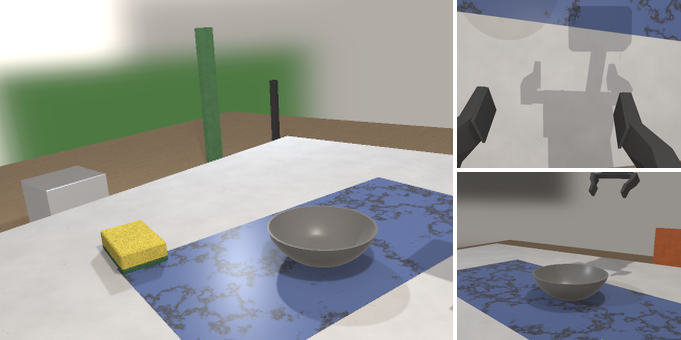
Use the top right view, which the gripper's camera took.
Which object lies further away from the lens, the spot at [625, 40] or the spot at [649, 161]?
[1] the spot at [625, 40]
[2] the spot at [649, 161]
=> 1
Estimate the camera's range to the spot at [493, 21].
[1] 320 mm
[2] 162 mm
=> 1
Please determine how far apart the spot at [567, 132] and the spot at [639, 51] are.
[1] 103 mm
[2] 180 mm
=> 2
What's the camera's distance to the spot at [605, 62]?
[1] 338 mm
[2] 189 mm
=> 1
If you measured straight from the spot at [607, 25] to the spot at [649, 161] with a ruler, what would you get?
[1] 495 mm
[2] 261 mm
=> 2
